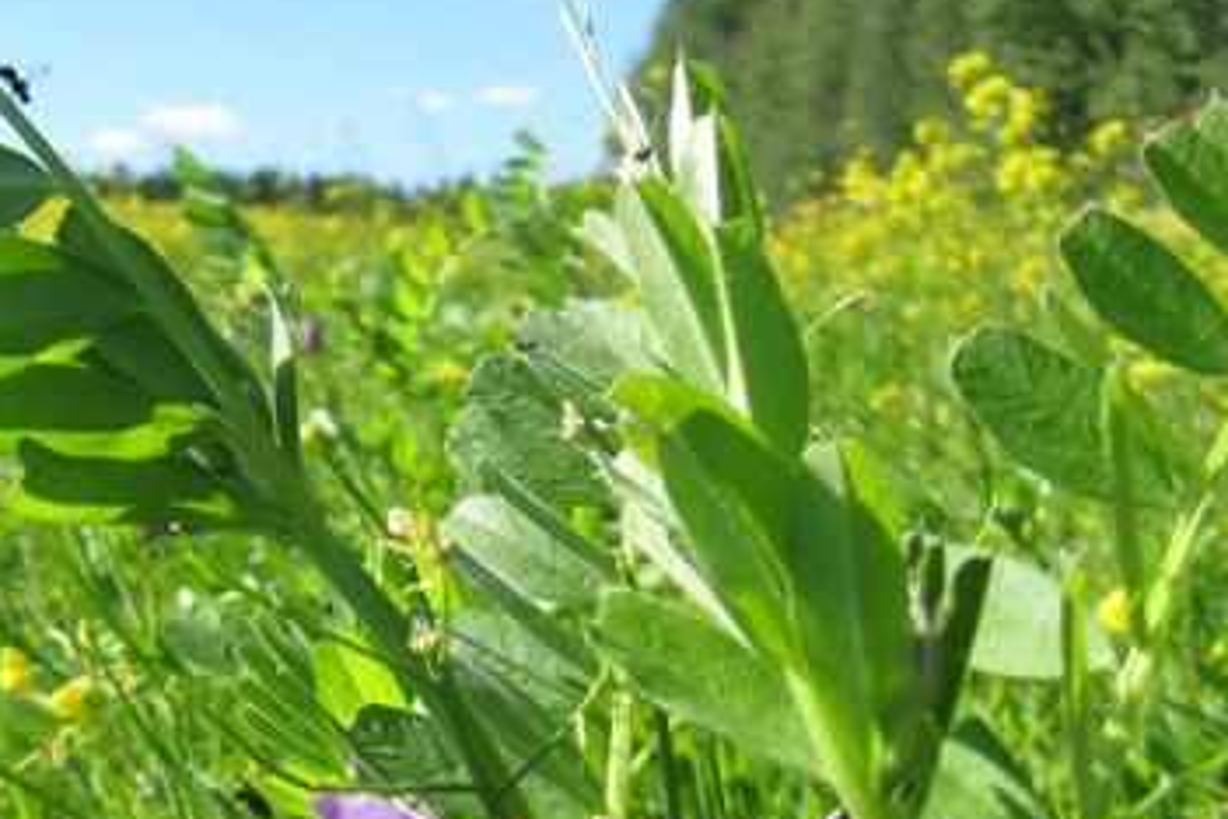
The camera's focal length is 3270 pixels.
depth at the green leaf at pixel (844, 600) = 22.0 centimeters
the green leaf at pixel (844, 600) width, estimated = 0.8 centimeters
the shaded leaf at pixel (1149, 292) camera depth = 28.7 centimeters
